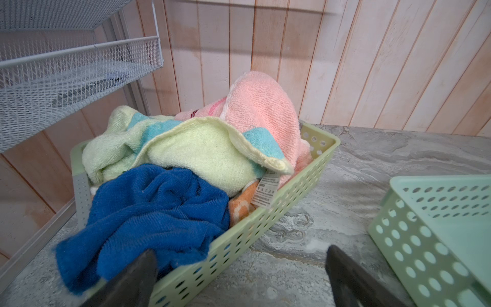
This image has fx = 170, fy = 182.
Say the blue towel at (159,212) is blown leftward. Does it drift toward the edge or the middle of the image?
the edge
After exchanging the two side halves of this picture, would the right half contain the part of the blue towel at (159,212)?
yes
